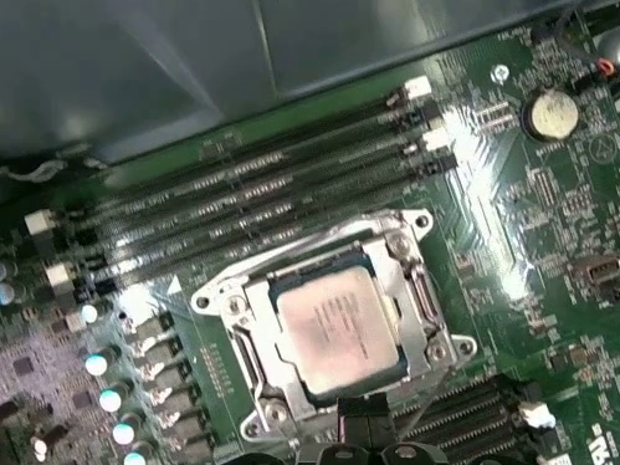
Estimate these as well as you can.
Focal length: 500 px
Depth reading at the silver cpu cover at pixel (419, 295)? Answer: 19.7 centimeters
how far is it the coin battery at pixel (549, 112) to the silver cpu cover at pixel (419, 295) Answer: 9.2 centimeters
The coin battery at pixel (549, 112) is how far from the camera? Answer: 19.5 centimeters
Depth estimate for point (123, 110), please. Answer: 14.9 centimeters
